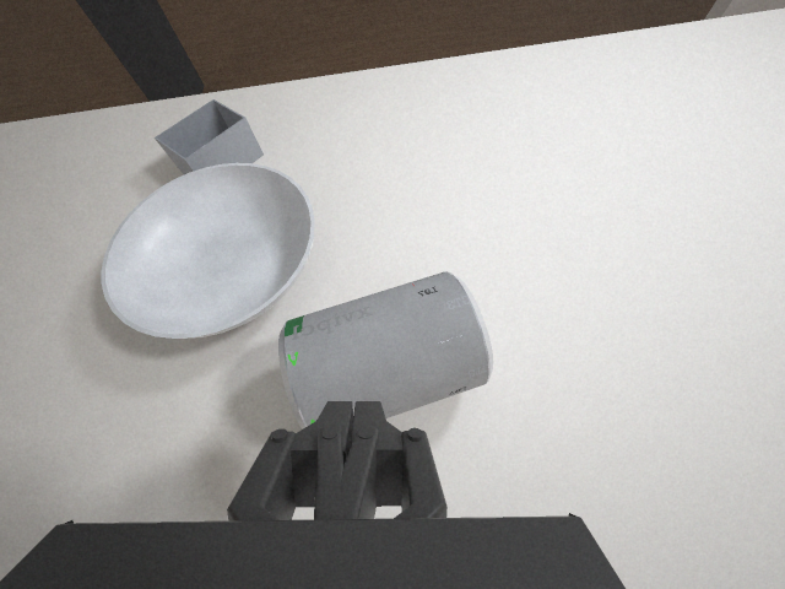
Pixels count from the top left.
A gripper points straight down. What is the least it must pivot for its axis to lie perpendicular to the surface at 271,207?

39°

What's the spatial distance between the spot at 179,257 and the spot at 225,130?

16 cm

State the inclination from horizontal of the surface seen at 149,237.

52°

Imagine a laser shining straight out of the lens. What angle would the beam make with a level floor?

63°

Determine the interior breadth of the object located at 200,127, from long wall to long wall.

5 cm

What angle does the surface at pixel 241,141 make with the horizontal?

90°

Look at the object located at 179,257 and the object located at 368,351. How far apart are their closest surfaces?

2 cm

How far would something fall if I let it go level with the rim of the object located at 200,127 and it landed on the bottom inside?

4 cm

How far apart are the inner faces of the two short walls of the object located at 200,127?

7 cm

